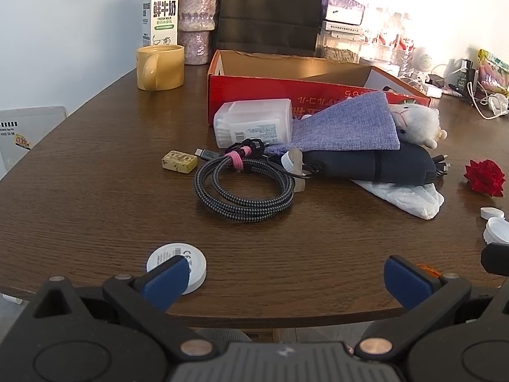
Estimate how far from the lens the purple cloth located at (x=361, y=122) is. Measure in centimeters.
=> The purple cloth located at (x=361, y=122) has a depth from the camera of 33.5 cm.
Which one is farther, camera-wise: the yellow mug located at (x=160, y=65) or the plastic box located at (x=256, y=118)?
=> Of the yellow mug located at (x=160, y=65) and the plastic box located at (x=256, y=118), the one farther from the camera is the yellow mug.
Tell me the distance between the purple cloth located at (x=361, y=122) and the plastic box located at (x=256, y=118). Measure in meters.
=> The distance separating the purple cloth located at (x=361, y=122) and the plastic box located at (x=256, y=118) is roughly 0.118 m.
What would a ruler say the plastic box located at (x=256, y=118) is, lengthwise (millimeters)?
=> At its longest, the plastic box located at (x=256, y=118) measures roughly 85 mm.
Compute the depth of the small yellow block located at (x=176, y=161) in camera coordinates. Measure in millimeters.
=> Relative to the camera, the small yellow block located at (x=176, y=161) sits at a depth of 291 mm.
